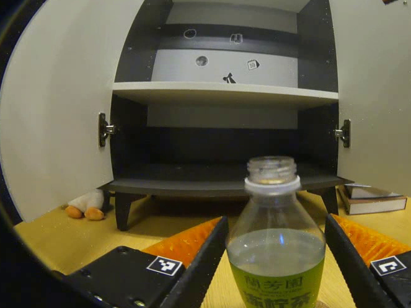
Q: What distance is the cabinet near (229, 91) from the camera at? (in millimeters) No need to be exact.
A: Approximately 329 mm.
Q: How far away does the surface at (243, 67) sit from the point where this was shot? (in millimeters) No need to be exact.
A: Depth: 564 mm.
Q: Please report the distance between the lens and the surface at (346, 131). (in millimeters) No need to be exact.
A: It's about 299 mm away.
Q: Let me know the depth of the surface at (156, 161). (in millimeters) No need to be exact.
A: Close to 609 mm.
